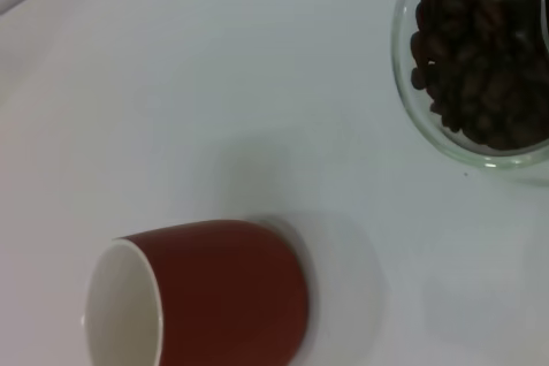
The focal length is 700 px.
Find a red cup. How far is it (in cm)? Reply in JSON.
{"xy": [196, 311], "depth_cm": 32.1}
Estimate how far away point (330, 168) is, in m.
0.37
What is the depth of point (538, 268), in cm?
28.4
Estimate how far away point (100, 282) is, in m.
0.36
